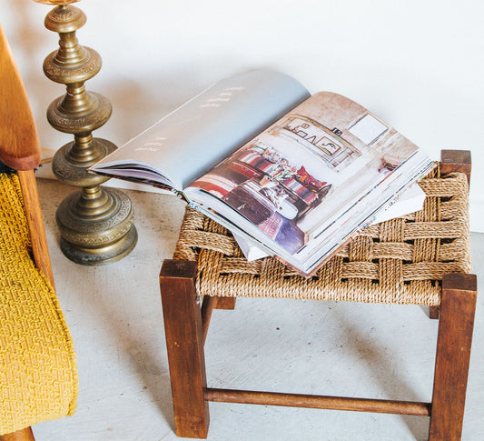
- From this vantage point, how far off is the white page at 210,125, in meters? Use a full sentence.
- The depth at the white page at 210,125 is 1.36 m.
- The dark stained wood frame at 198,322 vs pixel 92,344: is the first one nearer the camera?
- yes
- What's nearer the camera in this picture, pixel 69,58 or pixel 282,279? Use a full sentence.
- Of pixel 69,58 and pixel 282,279, nearest the camera position is pixel 282,279.
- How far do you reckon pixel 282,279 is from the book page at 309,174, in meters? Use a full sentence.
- The book page at 309,174 lies at a distance from pixel 282,279 of about 0.13 m.
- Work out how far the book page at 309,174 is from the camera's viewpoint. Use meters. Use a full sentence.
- In this image, the depth of the book page at 309,174 is roughly 1.30 m.
